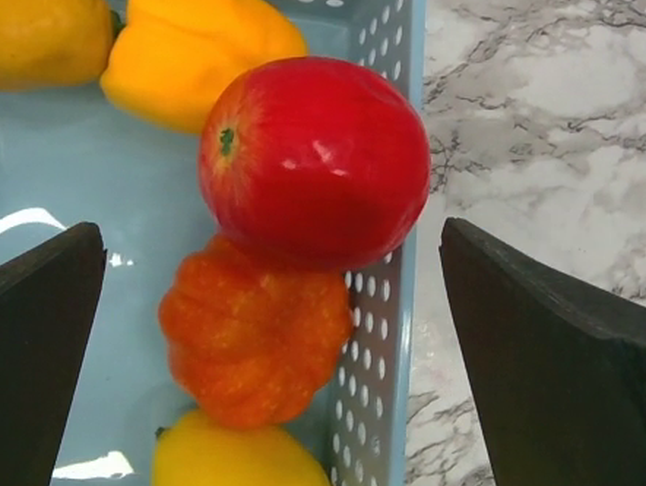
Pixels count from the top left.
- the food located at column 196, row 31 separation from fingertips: 4.2 in
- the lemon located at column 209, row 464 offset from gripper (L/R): left: 1.1 in
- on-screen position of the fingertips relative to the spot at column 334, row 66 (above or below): below
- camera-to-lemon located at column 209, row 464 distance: 8.8 in
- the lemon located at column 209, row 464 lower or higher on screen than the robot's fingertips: lower
